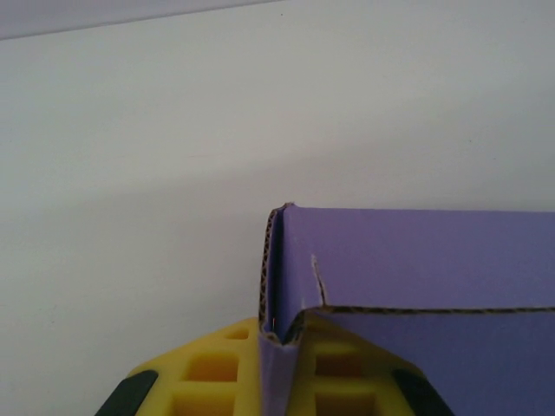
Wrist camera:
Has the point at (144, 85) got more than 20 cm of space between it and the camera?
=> yes
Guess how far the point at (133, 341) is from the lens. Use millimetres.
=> 159 mm, roughly.
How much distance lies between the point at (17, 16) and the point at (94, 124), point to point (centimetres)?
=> roughly 21.2 cm
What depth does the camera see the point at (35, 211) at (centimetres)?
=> Somewhere near 20.5 cm.
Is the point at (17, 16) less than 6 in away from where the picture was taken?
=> no
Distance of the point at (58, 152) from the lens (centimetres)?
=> 23.4 cm.
